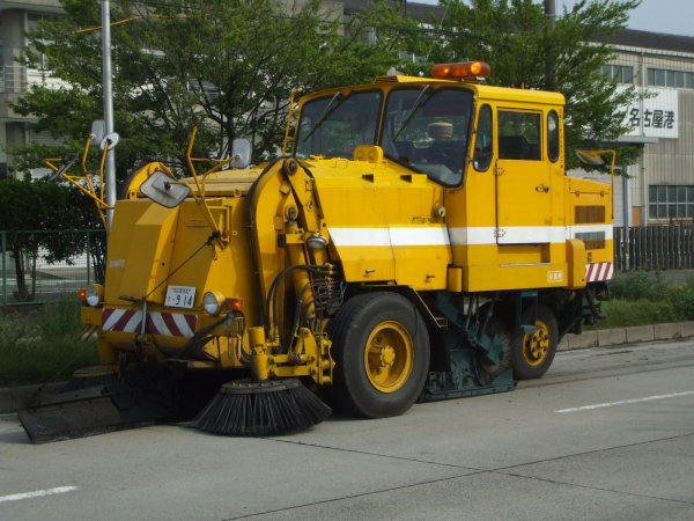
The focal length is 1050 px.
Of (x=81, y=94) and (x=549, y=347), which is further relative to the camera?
(x=81, y=94)

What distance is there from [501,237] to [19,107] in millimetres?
13224

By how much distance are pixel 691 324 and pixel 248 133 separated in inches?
344

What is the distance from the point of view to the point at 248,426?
838cm

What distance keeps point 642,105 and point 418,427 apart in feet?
128

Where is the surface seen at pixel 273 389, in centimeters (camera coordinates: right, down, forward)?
(-59, 103, 836)

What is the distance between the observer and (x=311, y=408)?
8.49 meters

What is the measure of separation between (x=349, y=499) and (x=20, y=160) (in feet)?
50.0

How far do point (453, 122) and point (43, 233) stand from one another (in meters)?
9.95

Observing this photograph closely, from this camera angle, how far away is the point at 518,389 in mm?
11211

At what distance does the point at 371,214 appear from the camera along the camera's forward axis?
9.44 m

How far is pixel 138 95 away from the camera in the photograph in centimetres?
1969

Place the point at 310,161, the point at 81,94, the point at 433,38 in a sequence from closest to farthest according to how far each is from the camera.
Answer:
the point at 310,161 < the point at 81,94 < the point at 433,38

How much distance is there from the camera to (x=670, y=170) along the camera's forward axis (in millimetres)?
48750

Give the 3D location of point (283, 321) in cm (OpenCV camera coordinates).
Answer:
(-54, 52, 902)

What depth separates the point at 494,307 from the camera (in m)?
11.2

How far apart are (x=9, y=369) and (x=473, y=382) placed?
4741 millimetres

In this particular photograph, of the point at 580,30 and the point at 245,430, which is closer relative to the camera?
the point at 245,430

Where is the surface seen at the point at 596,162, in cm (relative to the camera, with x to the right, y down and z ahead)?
(289, -113, 1215)

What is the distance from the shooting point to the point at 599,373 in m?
12.7

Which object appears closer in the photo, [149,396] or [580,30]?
[149,396]

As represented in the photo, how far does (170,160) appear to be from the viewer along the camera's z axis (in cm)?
2031

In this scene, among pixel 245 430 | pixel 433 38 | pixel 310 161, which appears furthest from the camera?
pixel 433 38
